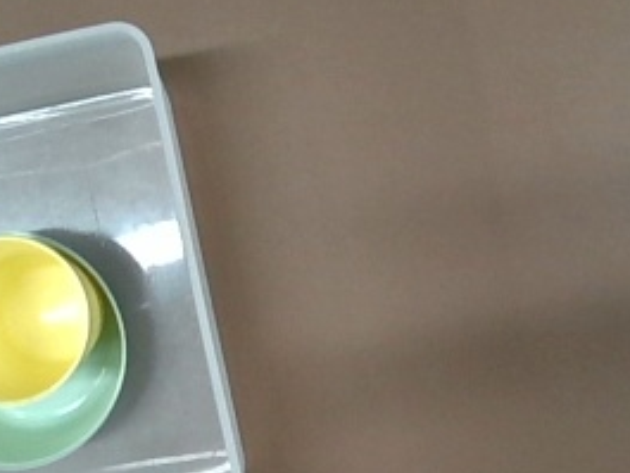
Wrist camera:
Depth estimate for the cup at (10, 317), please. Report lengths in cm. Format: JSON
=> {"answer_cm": 47}
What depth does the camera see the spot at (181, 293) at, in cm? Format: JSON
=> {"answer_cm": 51}
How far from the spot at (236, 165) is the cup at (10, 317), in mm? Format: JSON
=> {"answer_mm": 143}
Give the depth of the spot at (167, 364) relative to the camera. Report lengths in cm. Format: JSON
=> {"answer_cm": 51}
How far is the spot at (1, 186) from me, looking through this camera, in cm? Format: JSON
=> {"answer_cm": 50}
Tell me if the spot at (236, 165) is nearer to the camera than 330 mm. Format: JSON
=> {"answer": false}
